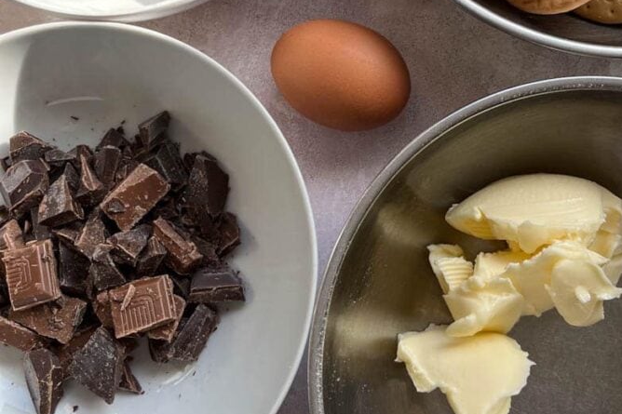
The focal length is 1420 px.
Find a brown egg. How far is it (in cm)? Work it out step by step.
Position in the image: (341, 74)
Opposite edges: (273, 49), (407, 99)
Size in pixels = √((407 − 273)² + (99 − 49)²) = 143 px
Physical size ≈ 5.9 cm
Depth = focal length × physical size / size in pixels = 1420 × 5.9 / 143 = 58.6 cm
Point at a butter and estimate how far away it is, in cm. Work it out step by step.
Position in the image: (467, 373)
Opposite edges: (398, 340), (516, 394)
Size in pixels = √((516 − 398)² + (394 − 340)²) = 130 px
Physical size ≈ 5.2 cm
Depth = focal length × physical size / size in pixels = 1420 × 5.2 / 130 = 56.8 cm
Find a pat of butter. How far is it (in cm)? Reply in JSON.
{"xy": [538, 210], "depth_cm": 57.8}
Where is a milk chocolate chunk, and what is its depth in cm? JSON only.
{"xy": [44, 381], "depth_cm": 57.3}
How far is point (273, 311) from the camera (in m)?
0.59
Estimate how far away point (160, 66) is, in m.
0.59
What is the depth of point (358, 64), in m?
0.58
